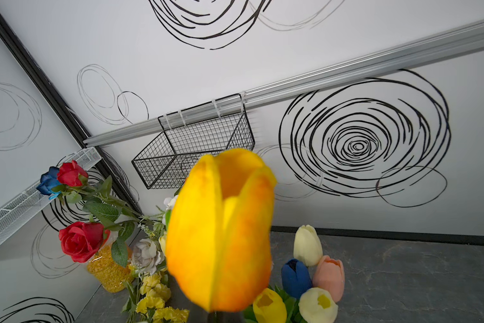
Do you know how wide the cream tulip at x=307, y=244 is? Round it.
~3 cm
